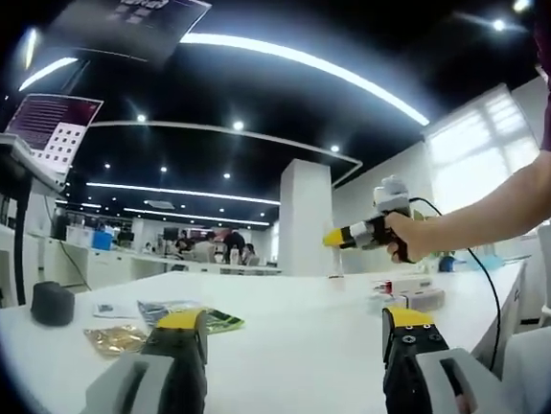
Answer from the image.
The estimated depth of the spot at pixel (146,94) from the camera is 205 cm.
The additional distance from the camera to the spot at pixel (264,202), beyond the green packet near (225,322), is 479 cm.
The camera is separated from the spot at pixel (345,118) by 249 cm.
Looking through the camera, the white table near (292,358) is about 13 cm away.
From the viewpoint of this photo, the spot at pixel (317,177) is 337 cm away.
The spot at pixel (183,300) is at a depth of 31 cm.
The distance between the camera and the spot at pixel (400,319) comes out to 8 cm.
Along the camera's viewing axis, the spot at pixel (407,111) is 188 cm out.
